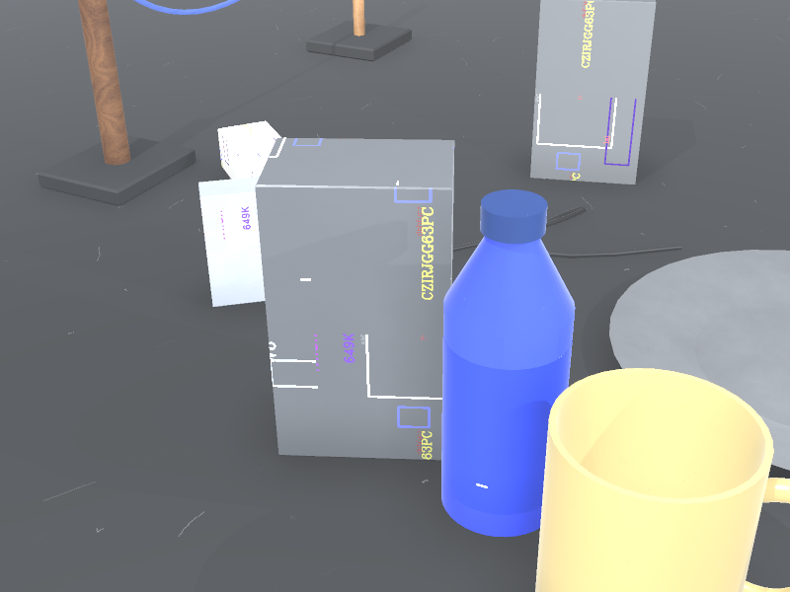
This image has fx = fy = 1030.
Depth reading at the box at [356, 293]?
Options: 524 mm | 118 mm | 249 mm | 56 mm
524 mm

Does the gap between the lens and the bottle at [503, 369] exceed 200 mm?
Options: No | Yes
Yes

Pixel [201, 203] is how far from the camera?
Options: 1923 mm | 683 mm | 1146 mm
683 mm

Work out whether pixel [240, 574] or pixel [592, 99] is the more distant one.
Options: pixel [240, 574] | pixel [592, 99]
pixel [592, 99]

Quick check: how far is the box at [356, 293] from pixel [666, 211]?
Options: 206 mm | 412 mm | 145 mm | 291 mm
412 mm

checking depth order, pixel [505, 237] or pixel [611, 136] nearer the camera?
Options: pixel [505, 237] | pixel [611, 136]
pixel [505, 237]

